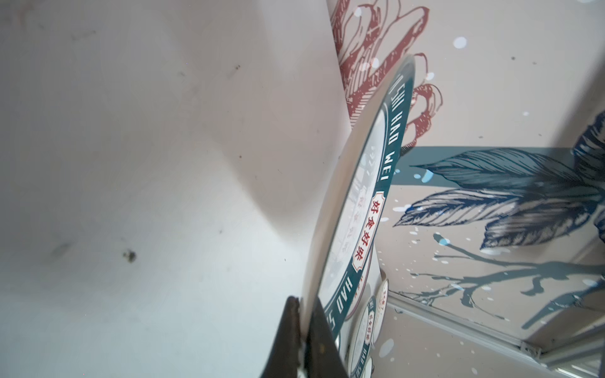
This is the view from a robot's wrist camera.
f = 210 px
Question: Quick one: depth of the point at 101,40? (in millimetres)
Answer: It's about 83 millimetres away.

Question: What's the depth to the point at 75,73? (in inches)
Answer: I'd estimate 3 inches.

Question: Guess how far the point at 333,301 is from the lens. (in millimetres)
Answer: Looks like 151 millimetres.

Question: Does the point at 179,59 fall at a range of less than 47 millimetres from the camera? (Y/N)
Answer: N.

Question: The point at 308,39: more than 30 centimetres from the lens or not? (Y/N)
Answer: N.

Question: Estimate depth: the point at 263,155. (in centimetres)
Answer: 17 centimetres from the camera.

